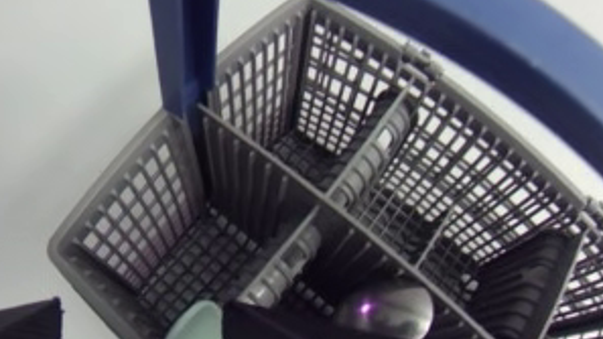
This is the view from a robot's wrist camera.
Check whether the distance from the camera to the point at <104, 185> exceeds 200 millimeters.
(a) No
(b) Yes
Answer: a
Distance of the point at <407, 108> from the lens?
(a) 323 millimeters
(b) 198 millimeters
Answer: b
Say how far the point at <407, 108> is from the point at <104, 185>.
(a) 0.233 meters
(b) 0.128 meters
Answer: b
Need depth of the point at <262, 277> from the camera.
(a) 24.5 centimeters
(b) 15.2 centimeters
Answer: b
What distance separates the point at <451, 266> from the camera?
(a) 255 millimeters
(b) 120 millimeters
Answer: a
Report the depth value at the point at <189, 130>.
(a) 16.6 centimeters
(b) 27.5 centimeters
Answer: a
